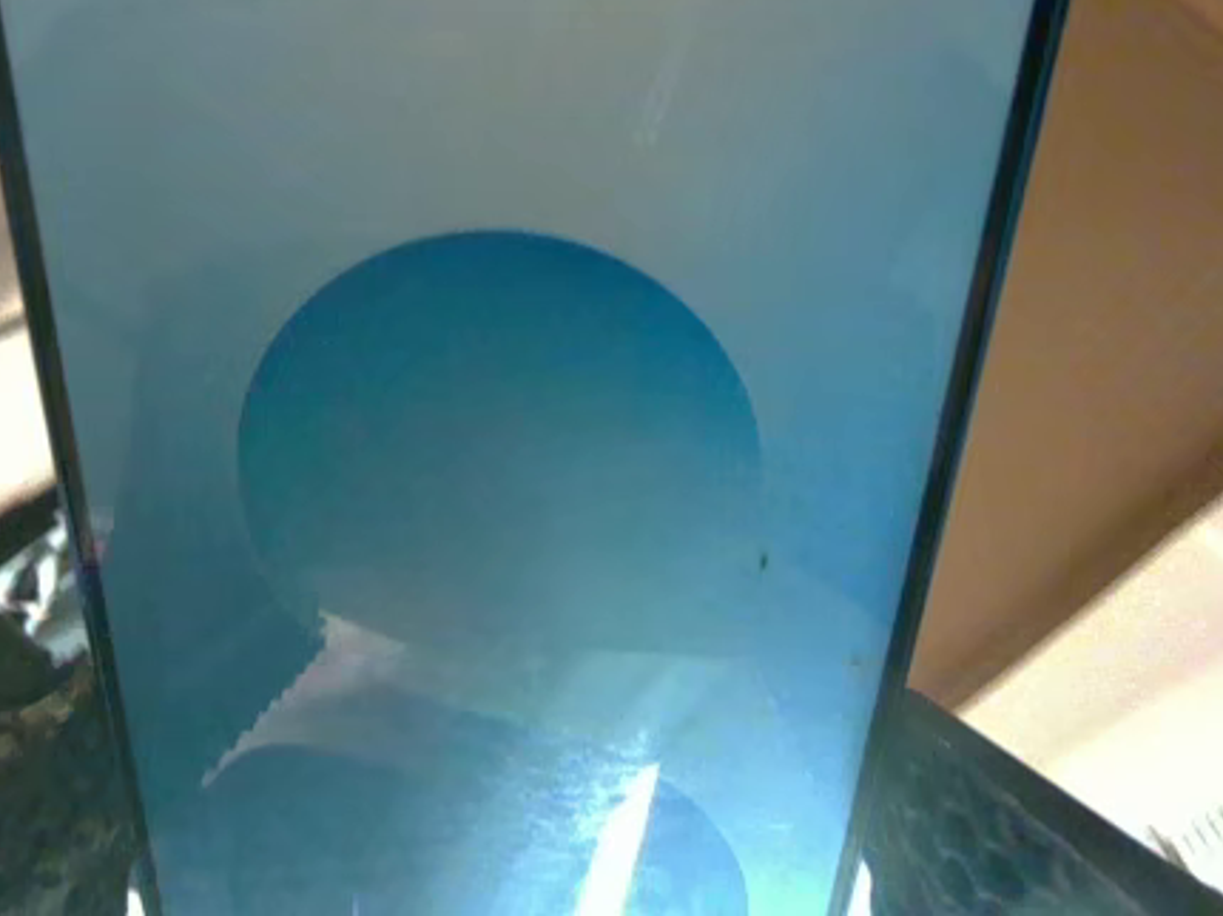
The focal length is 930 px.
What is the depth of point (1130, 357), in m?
0.85
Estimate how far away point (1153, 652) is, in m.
2.83
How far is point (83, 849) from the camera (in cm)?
8.1
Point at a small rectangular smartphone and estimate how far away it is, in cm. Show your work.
Location: (513, 177)
Endpoints: (46, 403), (968, 403)
Size in the image = 968 - 46 = 922 px
Actual size ~ 7.6 cm
Depth = focal length * actual size / size in the image = 930 * 7.6 / 922 = 7.7 cm
